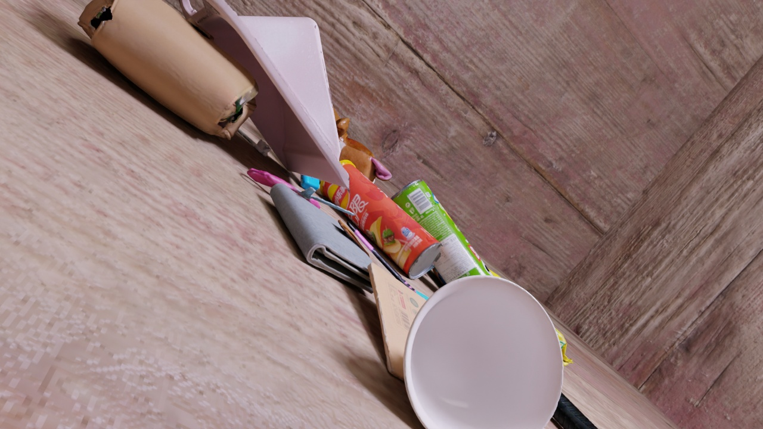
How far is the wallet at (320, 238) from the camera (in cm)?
56.4
